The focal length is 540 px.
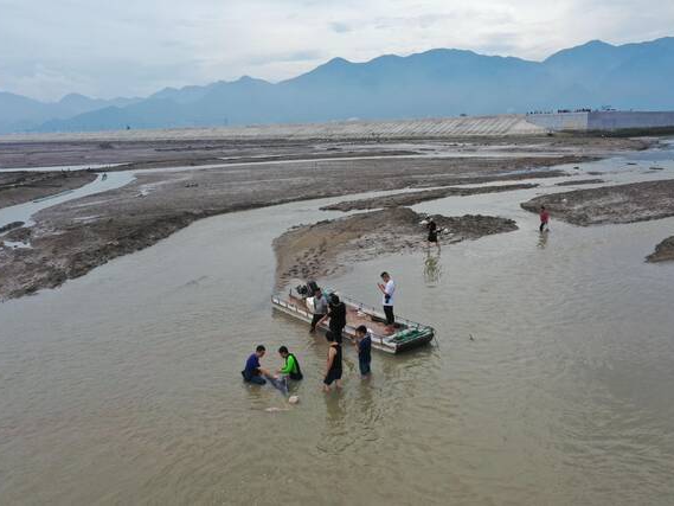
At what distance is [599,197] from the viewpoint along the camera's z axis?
35.1 meters

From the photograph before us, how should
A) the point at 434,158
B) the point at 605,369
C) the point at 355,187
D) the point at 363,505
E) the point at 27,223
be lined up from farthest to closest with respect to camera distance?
the point at 434,158, the point at 355,187, the point at 27,223, the point at 605,369, the point at 363,505

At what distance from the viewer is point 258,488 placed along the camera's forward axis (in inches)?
363

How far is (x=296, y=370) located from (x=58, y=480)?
5193 millimetres

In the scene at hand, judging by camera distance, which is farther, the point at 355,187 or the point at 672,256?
the point at 355,187

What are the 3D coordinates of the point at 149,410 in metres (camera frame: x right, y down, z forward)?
(-4.10, 3.46, 11.98)

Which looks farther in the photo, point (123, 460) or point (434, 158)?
point (434, 158)

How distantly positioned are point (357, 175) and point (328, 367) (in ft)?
135

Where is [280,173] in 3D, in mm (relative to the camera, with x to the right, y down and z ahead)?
(-5921, -8287, 56730)

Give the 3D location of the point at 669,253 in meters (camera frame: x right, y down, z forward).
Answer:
(13.31, 0.00, 21.47)

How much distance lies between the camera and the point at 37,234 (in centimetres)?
3066

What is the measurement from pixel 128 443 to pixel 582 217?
86.5 ft

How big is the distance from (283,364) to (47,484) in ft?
18.6

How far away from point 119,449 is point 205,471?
6.75 ft

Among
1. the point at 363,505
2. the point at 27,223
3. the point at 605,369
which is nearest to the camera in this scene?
the point at 363,505

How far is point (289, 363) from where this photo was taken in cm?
1271

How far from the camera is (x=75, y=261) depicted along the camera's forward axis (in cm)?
2459

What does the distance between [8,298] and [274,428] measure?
48.2 ft

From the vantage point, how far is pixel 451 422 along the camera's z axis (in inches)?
424

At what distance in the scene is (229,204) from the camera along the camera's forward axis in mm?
38569

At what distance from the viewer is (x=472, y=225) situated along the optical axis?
1100 inches

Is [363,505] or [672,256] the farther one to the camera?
[672,256]

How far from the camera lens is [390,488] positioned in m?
8.99
